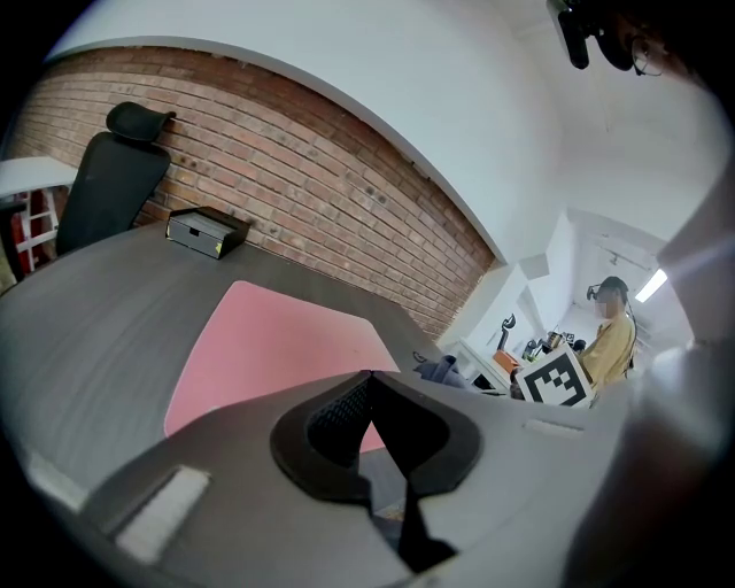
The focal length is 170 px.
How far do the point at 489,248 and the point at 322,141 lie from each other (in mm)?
1309

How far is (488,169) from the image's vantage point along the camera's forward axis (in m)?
0.698

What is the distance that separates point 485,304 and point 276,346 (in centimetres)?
140.0

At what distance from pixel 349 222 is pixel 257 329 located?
0.607 metres

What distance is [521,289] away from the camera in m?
1.262

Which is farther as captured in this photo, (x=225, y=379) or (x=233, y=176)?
(x=233, y=176)

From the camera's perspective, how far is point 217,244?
396mm

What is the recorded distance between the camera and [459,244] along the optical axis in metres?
1.040

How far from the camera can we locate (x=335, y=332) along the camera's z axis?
1.478ft

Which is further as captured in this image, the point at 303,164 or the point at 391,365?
the point at 303,164

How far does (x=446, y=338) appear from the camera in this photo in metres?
1.368

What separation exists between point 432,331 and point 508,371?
65.7 centimetres

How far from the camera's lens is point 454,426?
0.152ft

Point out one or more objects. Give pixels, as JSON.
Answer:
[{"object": "black box", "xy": [204, 231]}, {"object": "office chair", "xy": [108, 172]}]

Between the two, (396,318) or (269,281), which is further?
(396,318)

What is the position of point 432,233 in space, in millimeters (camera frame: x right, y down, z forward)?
(361, -309, 936)

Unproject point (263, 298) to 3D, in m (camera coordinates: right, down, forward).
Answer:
(-0.269, 0.027, 0.401)

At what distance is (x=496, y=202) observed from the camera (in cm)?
80.8
